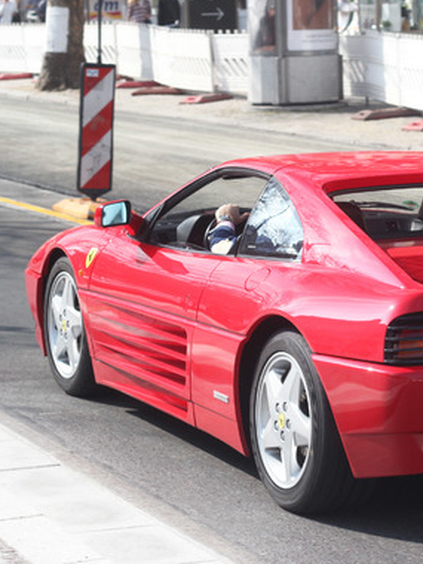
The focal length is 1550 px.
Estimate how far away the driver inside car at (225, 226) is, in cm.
627.3
